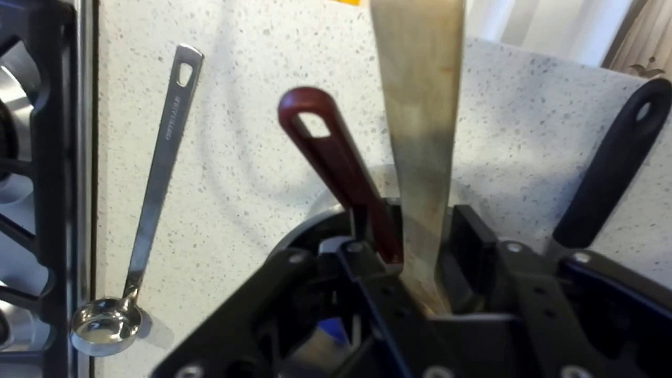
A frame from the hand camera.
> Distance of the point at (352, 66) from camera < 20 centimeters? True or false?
False.
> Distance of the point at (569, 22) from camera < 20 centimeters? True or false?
False.
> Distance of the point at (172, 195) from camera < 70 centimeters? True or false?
True.
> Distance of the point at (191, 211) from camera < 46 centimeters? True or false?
True.
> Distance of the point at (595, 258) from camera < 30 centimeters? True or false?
True.
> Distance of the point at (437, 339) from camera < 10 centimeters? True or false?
True.
